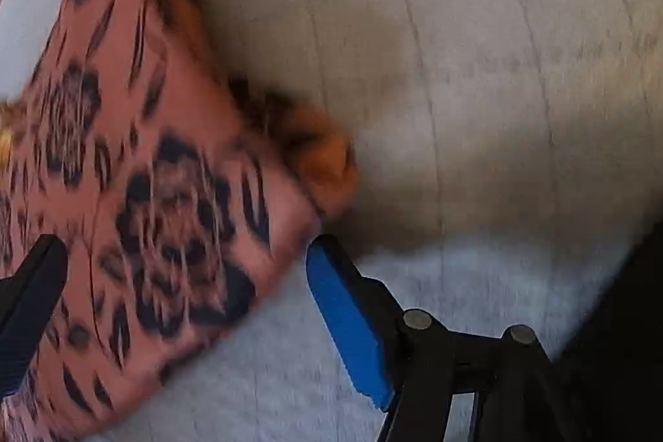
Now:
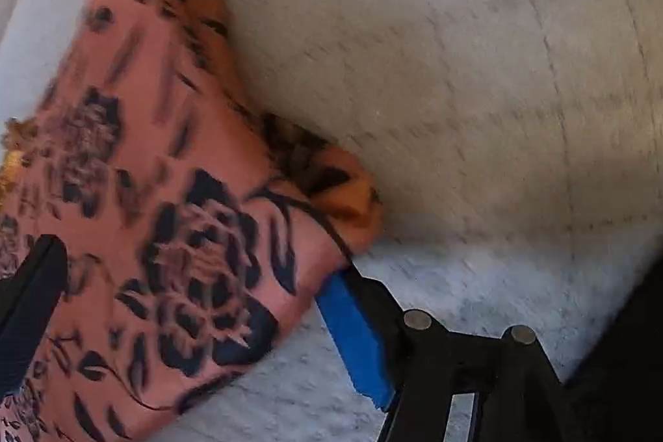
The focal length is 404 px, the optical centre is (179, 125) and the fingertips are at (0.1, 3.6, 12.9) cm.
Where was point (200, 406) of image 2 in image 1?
[182, 377]
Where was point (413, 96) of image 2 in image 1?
[382, 49]
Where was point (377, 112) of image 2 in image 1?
[346, 67]
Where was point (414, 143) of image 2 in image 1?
[384, 97]
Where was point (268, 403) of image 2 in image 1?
[248, 372]
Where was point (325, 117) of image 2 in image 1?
[295, 76]
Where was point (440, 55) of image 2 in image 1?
[407, 6]
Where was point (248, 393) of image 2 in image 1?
[228, 361]
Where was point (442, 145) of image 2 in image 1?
[413, 99]
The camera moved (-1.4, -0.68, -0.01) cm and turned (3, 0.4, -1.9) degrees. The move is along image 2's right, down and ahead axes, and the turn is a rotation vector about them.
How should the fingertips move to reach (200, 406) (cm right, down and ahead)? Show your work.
In image 1: (182, 377)
Lens distortion: too large to triangulate
Estimated depth ≈ 17.6 cm
Right of the camera ≈ 1.1 cm
Down from the camera ≈ 14.9 cm
Offset = (right, down, depth) − fingertips = (1.1, 14.9, 17.6) − (0.1, 3.6, 12.9) = (1.0, 11.3, 4.7) cm
Between the fingers? no
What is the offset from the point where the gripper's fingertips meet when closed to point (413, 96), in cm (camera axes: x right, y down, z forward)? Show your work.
In image 1: (382, 49)
Lens distortion: too large to triangulate
Estimated depth ≈ 12.6 cm
Right of the camera ≈ 8.3 cm
Down from the camera ≈ -1.0 cm
Offset = (right, down, depth) − fingertips = (8.3, -1.0, 12.6) − (0.1, 3.6, 12.9) = (8.2, -4.6, -0.3) cm
Between the fingers? no
